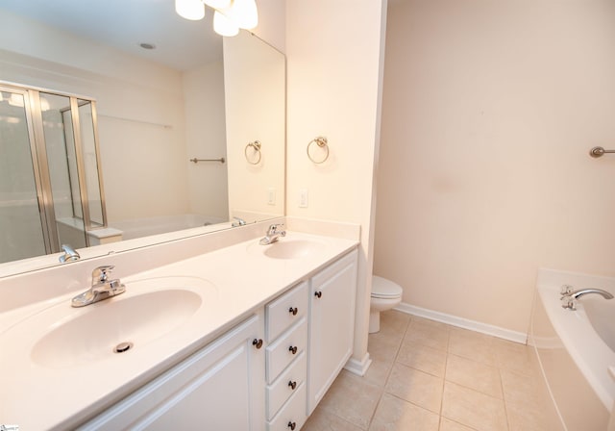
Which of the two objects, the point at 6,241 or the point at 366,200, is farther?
the point at 366,200

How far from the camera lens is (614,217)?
1628 millimetres

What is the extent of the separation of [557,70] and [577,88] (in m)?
0.16

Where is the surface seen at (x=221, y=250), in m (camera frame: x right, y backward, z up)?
(-0.44, -1.34, -0.18)

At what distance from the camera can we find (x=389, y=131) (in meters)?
2.25

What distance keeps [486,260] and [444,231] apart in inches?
14.2

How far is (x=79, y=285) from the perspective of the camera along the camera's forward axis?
0.88 m

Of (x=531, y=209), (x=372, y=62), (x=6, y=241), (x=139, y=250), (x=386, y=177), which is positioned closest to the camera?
(x=6, y=241)

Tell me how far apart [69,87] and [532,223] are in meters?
2.62

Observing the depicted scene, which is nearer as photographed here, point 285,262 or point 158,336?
point 158,336

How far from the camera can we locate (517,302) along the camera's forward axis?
1950mm

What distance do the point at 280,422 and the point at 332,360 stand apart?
466mm

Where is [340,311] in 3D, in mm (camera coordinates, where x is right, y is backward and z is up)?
(179, -1406, -515)

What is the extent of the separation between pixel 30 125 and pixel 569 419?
232cm

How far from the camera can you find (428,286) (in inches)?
88.7

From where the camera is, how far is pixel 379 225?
94.6 inches

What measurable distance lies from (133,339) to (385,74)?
2446 millimetres

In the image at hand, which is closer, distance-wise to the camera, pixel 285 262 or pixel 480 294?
pixel 285 262

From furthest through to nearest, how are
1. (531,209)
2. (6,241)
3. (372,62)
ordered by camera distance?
(531,209) → (372,62) → (6,241)

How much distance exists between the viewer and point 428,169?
2.13 metres

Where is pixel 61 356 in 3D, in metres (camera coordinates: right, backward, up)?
(-0.64, -0.68, -0.37)

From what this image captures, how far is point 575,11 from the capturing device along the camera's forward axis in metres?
1.60

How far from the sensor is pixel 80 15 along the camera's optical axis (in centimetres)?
90
